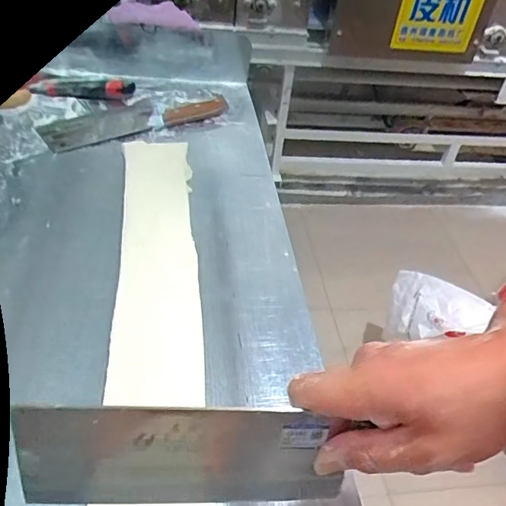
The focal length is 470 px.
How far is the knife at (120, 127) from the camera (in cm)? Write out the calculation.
Edge pixels: (42, 139), (224, 98)
True size parallel to the image plane ≈ 29.3 cm
Apparent size = sqrt((224 - 42)^2 + (139 - 98)^2) = 187 px
Distance = focal length * true size / apparent size = 470 * 29.3 / 187 = 73.6 cm
